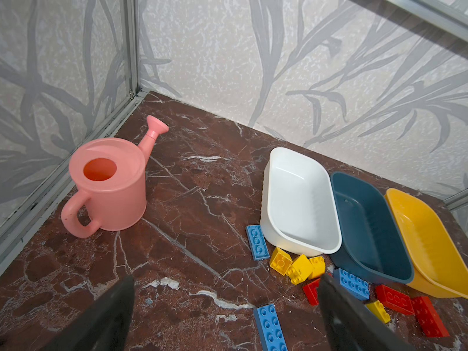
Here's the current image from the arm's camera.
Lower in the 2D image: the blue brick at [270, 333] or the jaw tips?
the blue brick at [270, 333]
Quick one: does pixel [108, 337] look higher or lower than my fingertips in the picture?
lower
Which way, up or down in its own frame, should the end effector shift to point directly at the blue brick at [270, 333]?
down
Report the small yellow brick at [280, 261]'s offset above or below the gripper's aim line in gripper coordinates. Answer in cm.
22.3 cm down
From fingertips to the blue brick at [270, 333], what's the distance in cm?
28.3 cm
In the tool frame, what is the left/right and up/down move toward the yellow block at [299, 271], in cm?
13.9 cm to the right, 22.6 cm down
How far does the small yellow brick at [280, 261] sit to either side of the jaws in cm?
10.7 cm to the right
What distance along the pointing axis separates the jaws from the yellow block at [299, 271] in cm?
18.7 cm
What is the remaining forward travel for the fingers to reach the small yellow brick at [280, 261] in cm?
20.5 cm
